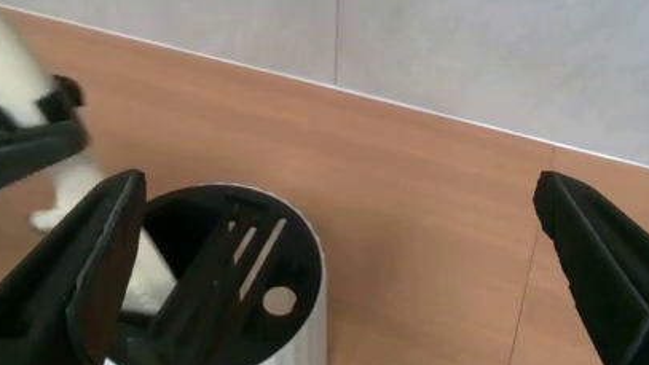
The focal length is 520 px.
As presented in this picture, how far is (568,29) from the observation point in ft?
1.870

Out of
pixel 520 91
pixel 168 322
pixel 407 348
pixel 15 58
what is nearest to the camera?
pixel 15 58

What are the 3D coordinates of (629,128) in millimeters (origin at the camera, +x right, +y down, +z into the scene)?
(353, -63, 616)

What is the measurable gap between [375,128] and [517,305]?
0.993ft

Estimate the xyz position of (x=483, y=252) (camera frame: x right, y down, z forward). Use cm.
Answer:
(17.0, 7.6, 56.4)

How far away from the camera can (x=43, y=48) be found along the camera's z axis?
0.865m

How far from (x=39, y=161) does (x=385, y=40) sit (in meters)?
0.528

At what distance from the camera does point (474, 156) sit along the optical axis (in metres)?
0.666

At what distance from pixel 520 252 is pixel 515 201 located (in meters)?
0.074

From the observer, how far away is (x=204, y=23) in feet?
2.527

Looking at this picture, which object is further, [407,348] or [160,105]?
[160,105]

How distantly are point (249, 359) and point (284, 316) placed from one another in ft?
0.101

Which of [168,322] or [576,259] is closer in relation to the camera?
[576,259]

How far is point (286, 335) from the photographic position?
0.281 metres

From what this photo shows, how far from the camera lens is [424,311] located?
0.512m

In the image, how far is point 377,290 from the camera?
0.529 m

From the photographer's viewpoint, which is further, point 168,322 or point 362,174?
point 362,174

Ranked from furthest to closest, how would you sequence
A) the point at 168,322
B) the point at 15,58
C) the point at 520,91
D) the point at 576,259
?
the point at 520,91
the point at 168,322
the point at 15,58
the point at 576,259

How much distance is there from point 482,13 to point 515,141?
0.168 m

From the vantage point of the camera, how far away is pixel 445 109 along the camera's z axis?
0.698 m

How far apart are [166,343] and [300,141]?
1.504 ft

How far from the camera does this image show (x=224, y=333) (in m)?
0.283

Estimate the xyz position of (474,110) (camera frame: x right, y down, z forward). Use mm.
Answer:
(192, -92, 681)
